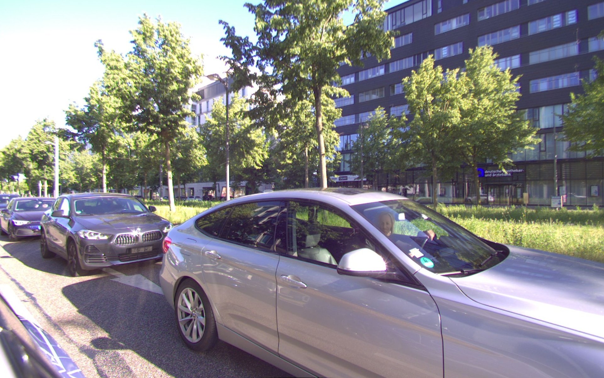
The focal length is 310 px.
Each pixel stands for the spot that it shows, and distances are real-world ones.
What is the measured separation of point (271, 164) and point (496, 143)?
28293mm

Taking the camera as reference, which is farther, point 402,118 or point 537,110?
point 537,110

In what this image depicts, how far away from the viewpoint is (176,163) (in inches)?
1467

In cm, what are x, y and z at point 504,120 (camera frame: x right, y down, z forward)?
(1613, -511, 2447)

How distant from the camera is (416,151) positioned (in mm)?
18766

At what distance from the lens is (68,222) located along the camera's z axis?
20.0 feet

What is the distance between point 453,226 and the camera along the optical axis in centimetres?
278

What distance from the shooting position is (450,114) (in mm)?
18912

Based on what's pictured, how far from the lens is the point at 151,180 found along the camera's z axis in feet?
207

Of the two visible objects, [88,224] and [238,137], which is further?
[238,137]

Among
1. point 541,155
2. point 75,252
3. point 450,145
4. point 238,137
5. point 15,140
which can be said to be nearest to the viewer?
point 75,252

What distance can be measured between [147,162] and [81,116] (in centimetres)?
2169

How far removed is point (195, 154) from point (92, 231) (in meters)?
34.2

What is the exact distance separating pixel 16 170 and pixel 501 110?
56428 mm

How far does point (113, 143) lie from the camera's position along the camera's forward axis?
22529mm

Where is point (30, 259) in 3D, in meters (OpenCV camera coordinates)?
(-6.40, 1.66, 7.54)

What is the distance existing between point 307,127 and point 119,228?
19.4 m

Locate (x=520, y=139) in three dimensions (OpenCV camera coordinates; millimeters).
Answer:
(19668, -4123, 27680)

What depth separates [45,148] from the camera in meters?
34.5

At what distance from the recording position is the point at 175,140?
658 inches

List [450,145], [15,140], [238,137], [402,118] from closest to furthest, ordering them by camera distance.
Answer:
[402,118]
[450,145]
[238,137]
[15,140]

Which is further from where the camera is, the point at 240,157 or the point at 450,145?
the point at 240,157

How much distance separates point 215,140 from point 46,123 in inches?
883
